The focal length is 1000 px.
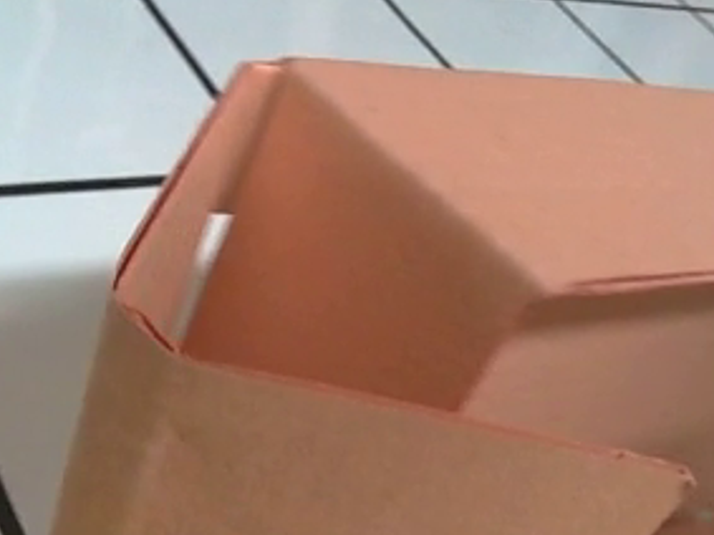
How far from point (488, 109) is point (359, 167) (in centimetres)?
2.0

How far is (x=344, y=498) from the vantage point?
7.1 cm

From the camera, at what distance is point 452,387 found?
8.2 cm

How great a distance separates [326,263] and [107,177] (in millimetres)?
158

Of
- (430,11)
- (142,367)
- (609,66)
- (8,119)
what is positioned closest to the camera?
(142,367)

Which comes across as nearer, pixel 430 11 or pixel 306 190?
pixel 306 190

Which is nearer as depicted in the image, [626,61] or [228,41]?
[228,41]

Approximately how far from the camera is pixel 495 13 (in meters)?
0.403

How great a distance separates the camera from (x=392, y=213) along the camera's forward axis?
85mm

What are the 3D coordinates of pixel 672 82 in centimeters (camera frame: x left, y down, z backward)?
(-12.8, -7.4, -42.4)

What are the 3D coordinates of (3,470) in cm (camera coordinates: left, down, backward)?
(6.1, 3.5, -16.7)

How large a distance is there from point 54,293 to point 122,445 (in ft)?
0.471

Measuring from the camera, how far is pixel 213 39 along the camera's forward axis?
30.4 cm

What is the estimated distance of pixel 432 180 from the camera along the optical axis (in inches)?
3.32

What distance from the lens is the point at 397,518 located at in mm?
74

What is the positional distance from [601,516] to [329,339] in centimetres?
2.9

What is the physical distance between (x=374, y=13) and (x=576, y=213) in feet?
0.929

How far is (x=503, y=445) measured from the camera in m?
0.071

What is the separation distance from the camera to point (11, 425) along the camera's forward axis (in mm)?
175

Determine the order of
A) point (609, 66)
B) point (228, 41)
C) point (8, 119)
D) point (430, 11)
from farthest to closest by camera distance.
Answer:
1. point (609, 66)
2. point (430, 11)
3. point (228, 41)
4. point (8, 119)

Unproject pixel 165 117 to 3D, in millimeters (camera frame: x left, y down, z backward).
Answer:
(50, -38, -265)

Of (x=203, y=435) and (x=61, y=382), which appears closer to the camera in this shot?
(x=203, y=435)

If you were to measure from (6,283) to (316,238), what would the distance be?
127mm
